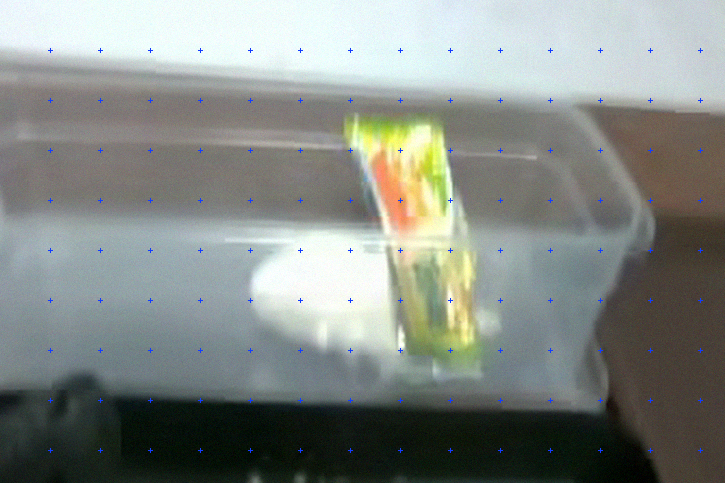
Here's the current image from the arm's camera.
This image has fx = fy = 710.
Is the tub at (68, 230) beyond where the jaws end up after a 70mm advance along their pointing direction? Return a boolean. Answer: true
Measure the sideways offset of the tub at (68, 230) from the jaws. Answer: 134mm left
